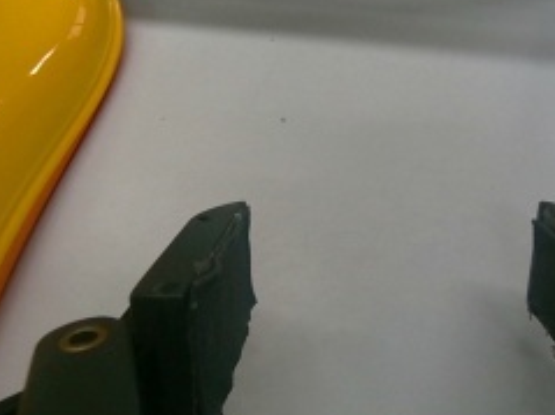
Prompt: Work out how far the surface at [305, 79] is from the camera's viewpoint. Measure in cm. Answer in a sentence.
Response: The surface at [305, 79] lies at roughly 17.0 centimetres from the camera.

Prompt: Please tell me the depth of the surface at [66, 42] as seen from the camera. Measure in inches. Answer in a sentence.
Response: The surface at [66, 42] is at a depth of 7.7 inches.

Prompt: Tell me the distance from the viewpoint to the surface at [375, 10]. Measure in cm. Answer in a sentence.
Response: The surface at [375, 10] sits 18.2 centimetres from the camera.

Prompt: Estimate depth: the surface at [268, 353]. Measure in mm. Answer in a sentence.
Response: The surface at [268, 353] lies at roughly 121 millimetres from the camera.

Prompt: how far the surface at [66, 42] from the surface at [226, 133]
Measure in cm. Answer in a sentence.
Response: The vector from the surface at [66, 42] to the surface at [226, 133] has a length of 7.7 centimetres.

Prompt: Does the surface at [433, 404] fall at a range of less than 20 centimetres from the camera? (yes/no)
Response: yes

